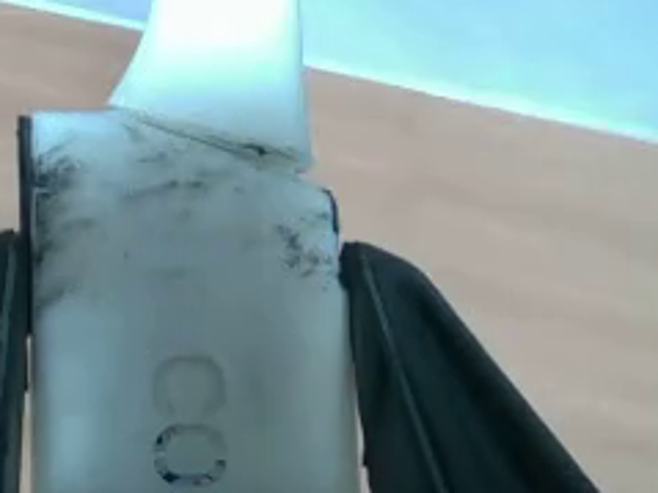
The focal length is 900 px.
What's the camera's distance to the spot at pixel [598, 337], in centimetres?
56.3 centimetres
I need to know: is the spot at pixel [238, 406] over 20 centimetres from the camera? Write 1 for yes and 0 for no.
0
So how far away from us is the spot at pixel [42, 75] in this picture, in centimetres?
63.2 centimetres
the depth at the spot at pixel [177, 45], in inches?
5.6 inches
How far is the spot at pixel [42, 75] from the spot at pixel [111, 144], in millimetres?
543 millimetres
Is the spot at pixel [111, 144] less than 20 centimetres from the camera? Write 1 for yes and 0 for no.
1
